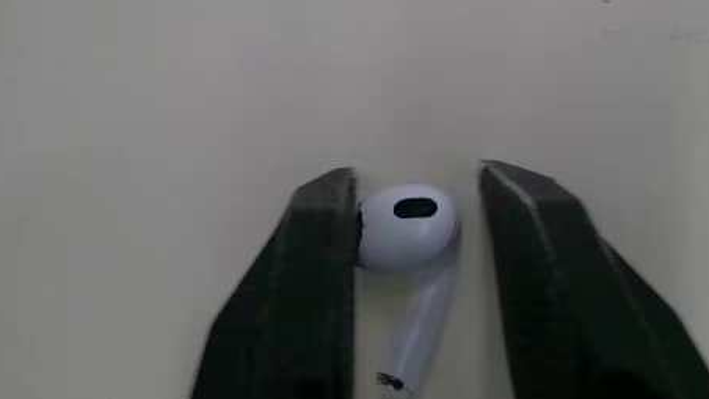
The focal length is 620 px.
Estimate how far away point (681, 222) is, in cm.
10.1
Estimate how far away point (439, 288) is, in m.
0.098
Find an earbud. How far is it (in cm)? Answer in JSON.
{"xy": [411, 219], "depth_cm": 9.6}
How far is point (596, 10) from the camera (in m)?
0.107
